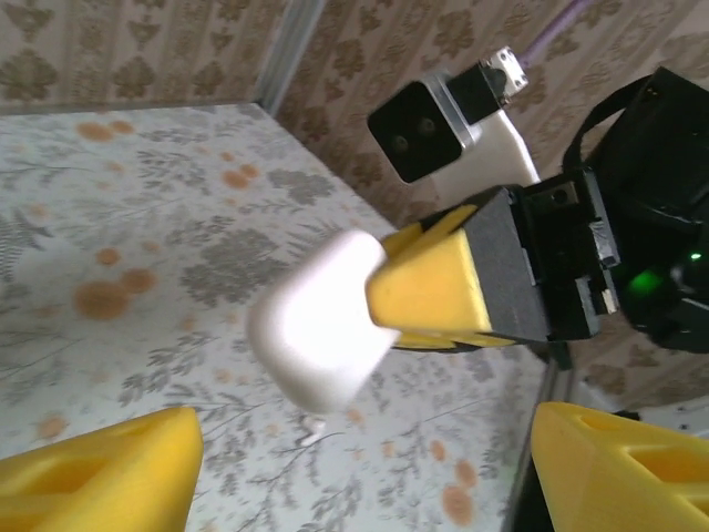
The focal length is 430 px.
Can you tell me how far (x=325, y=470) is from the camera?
392 mm

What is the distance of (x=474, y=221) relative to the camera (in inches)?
5.72

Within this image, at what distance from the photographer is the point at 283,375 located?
0.123 metres

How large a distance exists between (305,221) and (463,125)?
1.533ft

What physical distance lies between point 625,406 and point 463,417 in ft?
1.258

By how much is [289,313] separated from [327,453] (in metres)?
0.326

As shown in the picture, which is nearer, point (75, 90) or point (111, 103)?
point (75, 90)

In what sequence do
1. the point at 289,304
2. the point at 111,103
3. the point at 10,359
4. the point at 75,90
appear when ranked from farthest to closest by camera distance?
the point at 111,103
the point at 75,90
the point at 10,359
the point at 289,304

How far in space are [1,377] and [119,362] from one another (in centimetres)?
7.7

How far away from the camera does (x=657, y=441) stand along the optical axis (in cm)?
7.1

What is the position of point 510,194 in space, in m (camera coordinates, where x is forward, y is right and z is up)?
(0.172, 0.061, 0.029)

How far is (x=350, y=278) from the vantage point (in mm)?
136

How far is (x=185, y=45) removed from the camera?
25.79 inches

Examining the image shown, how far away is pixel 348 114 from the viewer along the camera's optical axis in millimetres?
808

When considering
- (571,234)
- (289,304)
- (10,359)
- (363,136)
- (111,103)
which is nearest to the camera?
(289,304)

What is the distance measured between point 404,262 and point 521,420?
53.0 centimetres

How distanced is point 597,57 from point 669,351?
457 mm

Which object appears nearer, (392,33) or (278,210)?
(278,210)

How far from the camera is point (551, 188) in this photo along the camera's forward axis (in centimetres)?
17.6

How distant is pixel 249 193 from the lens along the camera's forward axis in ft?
2.032

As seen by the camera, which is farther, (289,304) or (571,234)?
(571,234)

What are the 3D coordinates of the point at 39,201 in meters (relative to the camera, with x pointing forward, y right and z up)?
(0.432, -0.323, 0.066)

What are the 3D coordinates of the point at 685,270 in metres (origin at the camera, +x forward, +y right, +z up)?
(0.232, 0.178, -0.002)
